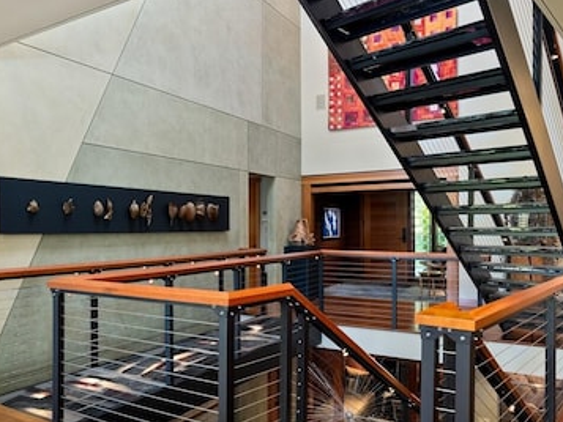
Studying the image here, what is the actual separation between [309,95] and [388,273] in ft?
11.5

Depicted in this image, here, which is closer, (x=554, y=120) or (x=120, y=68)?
(x=554, y=120)

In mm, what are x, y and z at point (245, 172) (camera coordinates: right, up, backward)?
(-517, 537, -6995)

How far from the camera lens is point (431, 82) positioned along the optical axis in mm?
3172

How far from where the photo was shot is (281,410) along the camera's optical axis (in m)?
2.47

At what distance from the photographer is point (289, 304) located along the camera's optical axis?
7.99 ft

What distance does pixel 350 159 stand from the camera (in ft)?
27.5

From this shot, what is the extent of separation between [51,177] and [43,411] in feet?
6.69

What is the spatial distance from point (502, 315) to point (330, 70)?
714 cm

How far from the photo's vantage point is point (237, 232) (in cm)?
671

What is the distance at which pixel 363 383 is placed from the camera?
6340 mm

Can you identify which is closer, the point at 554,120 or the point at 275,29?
the point at 554,120

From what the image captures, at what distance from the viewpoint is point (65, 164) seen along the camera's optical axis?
448cm

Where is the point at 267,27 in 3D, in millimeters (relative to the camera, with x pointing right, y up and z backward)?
(-227, 2812, -7732)

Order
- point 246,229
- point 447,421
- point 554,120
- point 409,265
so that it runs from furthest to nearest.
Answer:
point 409,265 → point 246,229 → point 554,120 → point 447,421

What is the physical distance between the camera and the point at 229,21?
6.80 metres

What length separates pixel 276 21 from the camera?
26.2ft

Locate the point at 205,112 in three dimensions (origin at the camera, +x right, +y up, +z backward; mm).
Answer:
(-953, 1226, -6235)

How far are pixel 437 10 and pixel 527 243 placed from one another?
3.52 m

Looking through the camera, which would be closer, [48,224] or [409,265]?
[48,224]

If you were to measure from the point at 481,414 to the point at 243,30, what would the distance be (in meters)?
5.68

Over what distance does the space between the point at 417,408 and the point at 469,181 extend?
190cm

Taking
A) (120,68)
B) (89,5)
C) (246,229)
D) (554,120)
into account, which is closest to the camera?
(89,5)
